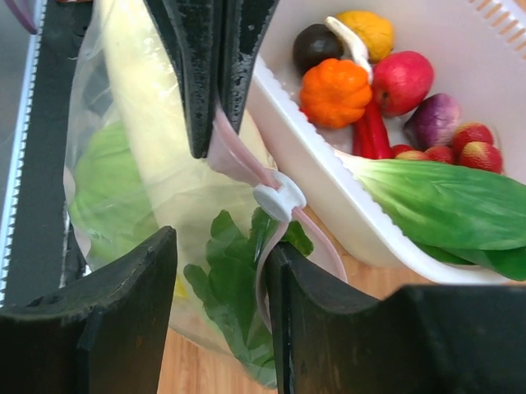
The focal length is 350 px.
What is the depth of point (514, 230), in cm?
25.8
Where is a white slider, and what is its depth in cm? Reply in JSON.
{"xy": [279, 198], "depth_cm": 10.5}
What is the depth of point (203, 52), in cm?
9.0
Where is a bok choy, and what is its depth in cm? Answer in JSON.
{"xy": [457, 206], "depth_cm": 28.4}
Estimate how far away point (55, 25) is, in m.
0.43
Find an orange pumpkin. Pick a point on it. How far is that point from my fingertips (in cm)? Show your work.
Where the fingertips would meet: at (219, 237), depth ~ 14.9 cm
Orange pumpkin: at (334, 92), depth ~ 39.6 cm
Forward = object depth - fingertip depth = 39.6 - 14.9 = 24.7 cm
Right of the fingertips ~ 11.9 cm
Down from the fingertips ~ -13.4 cm
Total distance = sqrt(forward**2 + right**2 + down**2) = sqrt(24.7**2 + 11.9**2 + (-13.4)**2) = 30.5 cm
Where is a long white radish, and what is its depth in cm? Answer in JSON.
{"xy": [145, 115], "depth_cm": 15.1}
